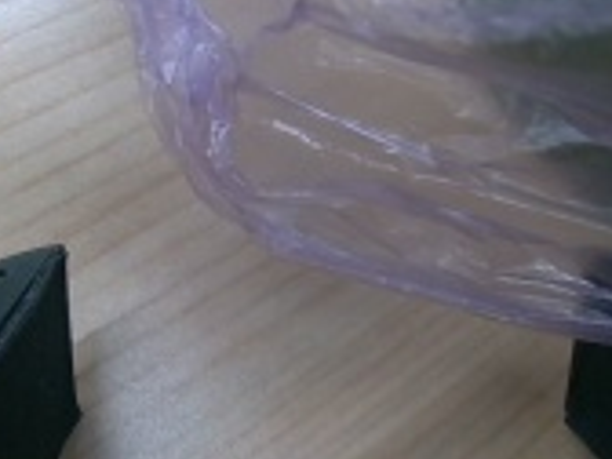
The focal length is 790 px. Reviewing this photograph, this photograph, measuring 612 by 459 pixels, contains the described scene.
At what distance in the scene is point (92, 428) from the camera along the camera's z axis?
104 mm

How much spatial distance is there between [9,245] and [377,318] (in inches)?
2.19

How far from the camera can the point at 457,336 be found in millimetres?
111

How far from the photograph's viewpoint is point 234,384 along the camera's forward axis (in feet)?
0.357

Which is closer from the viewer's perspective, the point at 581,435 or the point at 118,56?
the point at 581,435

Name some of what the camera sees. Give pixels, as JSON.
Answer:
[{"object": "crumpled translucent purple plastic liner", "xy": [577, 60]}]

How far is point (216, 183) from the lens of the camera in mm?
107

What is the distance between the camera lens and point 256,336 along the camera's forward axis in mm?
113

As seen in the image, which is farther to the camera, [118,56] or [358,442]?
[118,56]

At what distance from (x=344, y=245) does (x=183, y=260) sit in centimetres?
2.9

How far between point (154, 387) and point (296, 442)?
0.021m

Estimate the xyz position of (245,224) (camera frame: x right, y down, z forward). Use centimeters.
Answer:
(-0.8, -0.1, 10.6)

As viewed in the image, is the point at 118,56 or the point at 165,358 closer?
the point at 165,358

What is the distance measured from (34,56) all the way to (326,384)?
76mm

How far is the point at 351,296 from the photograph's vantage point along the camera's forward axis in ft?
0.362

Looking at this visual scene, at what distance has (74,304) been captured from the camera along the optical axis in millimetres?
113

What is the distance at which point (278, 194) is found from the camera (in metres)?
0.102

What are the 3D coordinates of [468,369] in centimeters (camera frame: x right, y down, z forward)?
(2.3, 2.0, 11.2)
